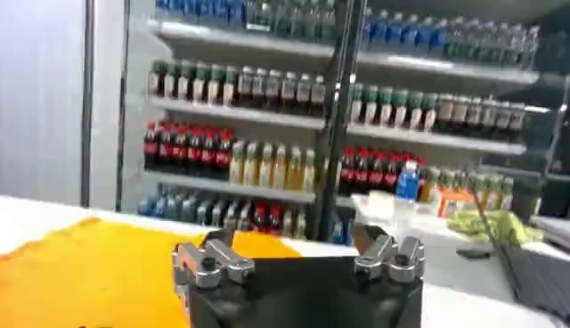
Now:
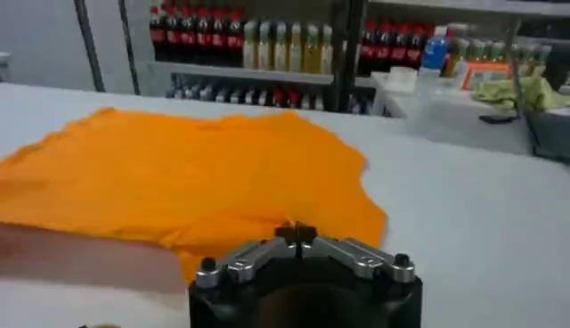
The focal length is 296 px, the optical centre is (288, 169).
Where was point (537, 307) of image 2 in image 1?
out of view
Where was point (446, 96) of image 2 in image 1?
[424, 224]
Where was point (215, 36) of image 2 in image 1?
[205, 152]
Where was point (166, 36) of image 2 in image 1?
[159, 150]
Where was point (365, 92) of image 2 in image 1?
[346, 211]
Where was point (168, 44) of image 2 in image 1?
[160, 156]
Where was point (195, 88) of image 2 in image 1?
[179, 197]
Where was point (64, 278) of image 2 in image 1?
out of view
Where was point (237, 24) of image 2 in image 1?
[226, 143]
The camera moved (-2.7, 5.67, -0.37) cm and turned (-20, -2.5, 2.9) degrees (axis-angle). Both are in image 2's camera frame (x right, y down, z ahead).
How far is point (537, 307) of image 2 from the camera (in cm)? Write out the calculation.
In image 1: out of view, so can't triangulate
Depth ≈ 28.3 cm
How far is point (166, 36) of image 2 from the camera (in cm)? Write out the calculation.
In image 1: (159, 150)
Lens distortion: small
Corrected for the turn = (159, 150) rotated by (20, 2.5, -2.9) degrees = (161, 48)
Shift in y = 48 - 36 = 12 px
Pixels from centre = 48 - 169 = -121 px
Depth = (focal length × move down - pixels from centre × move ahead) / shift = (296 × 5.67 - (-121) × (-0.37)) / 12 = (1678.32 - 44.77) / 12 = 1633.55 / 12 = 136.1 cm
